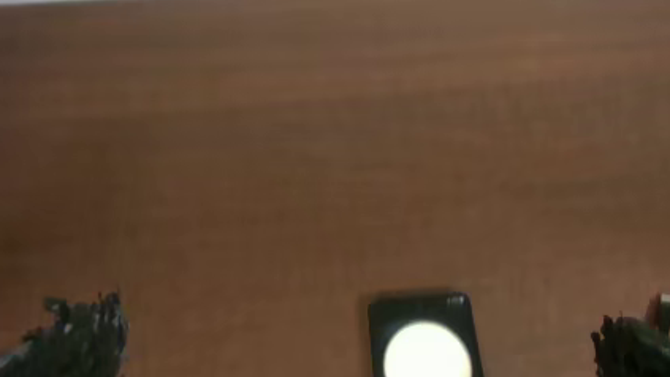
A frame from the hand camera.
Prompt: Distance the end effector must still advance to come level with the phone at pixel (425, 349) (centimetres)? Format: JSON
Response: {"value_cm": 17.6}

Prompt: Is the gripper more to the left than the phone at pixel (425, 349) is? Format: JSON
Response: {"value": true}

